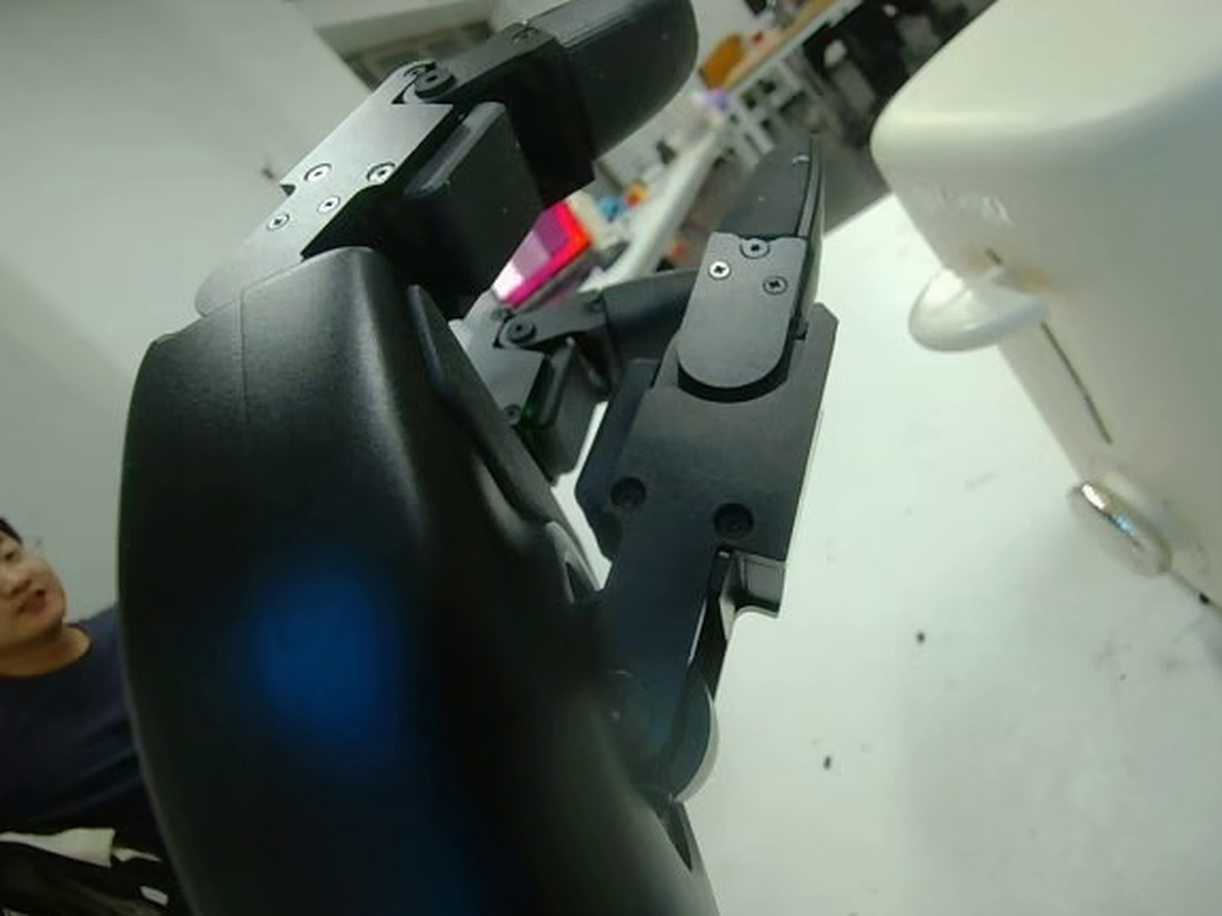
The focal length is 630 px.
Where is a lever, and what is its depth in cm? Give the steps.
Pixel: (987, 313)
Edges: (910, 312), (1045, 306)
Size in the image = √((1045 - 910)² + (312 - 306)²) = 135 px
Actual size ≈ 3.1 cm
Distance = focal length · actual size / size in the image = 630 · 3.1 / 135 = 14.5 cm
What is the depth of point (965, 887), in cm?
19.3
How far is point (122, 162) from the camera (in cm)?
203.8
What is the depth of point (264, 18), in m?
2.65
